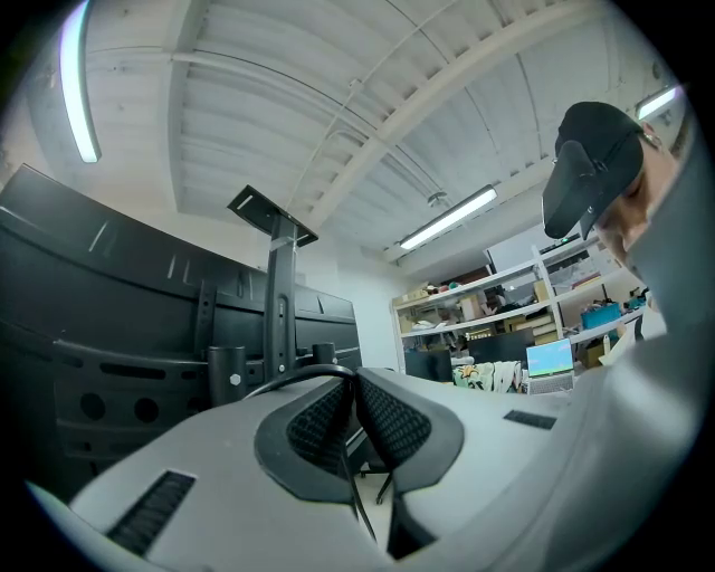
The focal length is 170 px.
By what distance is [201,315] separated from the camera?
0.781ft

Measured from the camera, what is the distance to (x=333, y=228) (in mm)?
2324

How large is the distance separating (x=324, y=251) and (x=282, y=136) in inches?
51.72

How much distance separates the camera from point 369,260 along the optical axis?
282.4 centimetres

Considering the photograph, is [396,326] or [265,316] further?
[396,326]

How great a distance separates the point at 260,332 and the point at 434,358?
213.0cm

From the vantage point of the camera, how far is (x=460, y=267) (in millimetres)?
3286

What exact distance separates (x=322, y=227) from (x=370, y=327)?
151.5 centimetres

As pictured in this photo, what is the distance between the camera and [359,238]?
2660mm

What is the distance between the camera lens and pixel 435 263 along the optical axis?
2.97 m

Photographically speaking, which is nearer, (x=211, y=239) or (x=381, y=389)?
(x=381, y=389)

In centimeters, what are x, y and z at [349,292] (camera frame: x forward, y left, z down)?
(218.6, 6.7, 13.6)

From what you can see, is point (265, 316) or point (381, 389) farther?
point (265, 316)

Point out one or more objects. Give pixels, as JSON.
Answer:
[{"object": "thin black cable", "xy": [294, 375]}]

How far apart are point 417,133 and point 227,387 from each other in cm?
187.3

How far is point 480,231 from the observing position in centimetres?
231.1

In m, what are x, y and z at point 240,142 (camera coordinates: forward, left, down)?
(0.995, 0.937, -1.153)

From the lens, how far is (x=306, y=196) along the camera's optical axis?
5.706ft
